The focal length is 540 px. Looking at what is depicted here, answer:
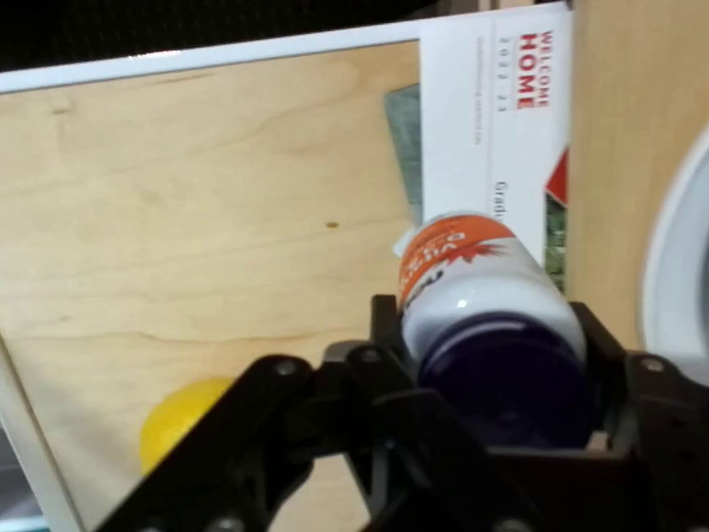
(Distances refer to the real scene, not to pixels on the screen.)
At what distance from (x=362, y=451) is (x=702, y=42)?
0.23 metres

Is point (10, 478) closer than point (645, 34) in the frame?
No

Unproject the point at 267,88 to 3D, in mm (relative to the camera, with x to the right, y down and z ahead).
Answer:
(-43, -88, 271)

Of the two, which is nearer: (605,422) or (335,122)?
(605,422)

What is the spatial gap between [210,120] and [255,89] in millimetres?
27

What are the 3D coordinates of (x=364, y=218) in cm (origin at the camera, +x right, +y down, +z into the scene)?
(0.6, -2.6, 29.9)

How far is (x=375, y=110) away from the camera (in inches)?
10.92

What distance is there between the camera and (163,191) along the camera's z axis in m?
0.29

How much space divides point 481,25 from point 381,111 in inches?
2.45

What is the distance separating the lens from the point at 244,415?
0.10 m

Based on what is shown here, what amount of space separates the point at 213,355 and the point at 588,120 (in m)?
0.24

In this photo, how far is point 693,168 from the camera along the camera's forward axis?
235 millimetres

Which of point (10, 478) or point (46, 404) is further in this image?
point (10, 478)

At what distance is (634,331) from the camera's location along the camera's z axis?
0.28m

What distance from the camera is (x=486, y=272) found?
0.481 ft

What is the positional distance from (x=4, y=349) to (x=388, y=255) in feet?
0.73

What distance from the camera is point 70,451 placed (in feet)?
1.15

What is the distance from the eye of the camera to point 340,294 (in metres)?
0.32

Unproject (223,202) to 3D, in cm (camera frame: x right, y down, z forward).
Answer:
(-6.9, -3.3, 29.2)

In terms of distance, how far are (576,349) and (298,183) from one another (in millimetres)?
187

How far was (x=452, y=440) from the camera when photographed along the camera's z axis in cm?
8.9

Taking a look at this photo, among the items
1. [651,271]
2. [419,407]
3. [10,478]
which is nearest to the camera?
[419,407]

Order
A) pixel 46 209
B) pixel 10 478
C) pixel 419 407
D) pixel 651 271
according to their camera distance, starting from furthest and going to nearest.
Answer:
1. pixel 10 478
2. pixel 46 209
3. pixel 651 271
4. pixel 419 407
